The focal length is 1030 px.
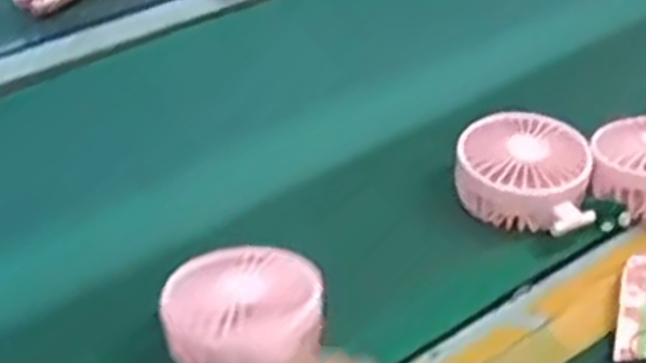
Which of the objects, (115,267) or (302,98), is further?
(302,98)

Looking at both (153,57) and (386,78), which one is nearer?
(153,57)

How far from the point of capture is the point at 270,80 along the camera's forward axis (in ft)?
2.977

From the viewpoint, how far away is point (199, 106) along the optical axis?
0.878m

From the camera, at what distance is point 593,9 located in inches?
42.51

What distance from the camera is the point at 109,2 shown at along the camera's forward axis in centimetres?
89.2

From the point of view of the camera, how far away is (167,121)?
2.829 ft

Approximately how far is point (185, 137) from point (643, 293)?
0.415m

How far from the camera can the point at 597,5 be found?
42.69 inches

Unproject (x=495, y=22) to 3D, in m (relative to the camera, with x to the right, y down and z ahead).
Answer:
(0.171, -0.158, 1.031)

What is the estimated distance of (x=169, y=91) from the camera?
864mm

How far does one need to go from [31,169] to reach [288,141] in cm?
22.6

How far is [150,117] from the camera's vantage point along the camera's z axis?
857 millimetres

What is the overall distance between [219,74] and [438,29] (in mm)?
236

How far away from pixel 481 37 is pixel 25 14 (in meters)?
0.431

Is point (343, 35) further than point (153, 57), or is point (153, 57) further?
point (343, 35)

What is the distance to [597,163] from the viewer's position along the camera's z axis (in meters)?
0.665

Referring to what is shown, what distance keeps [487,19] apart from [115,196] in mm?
419

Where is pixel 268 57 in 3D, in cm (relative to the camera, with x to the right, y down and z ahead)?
(-4.7, -10.8, 90.7)

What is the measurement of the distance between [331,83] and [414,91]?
3.47 inches

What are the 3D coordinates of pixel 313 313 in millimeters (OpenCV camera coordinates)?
(-5, 71, 559)
